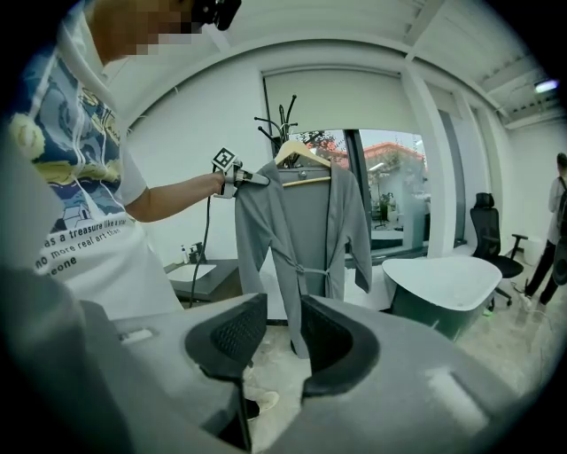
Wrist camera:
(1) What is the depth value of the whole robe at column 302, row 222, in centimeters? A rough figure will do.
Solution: about 46 centimeters
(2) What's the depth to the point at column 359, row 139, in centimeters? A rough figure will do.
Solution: about 97 centimeters
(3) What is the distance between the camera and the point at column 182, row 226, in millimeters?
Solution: about 1045 millimeters
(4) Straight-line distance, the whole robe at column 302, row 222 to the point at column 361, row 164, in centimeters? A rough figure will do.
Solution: about 97 centimeters
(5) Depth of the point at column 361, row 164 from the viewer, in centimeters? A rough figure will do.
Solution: about 101 centimeters
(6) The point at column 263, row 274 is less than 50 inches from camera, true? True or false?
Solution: true
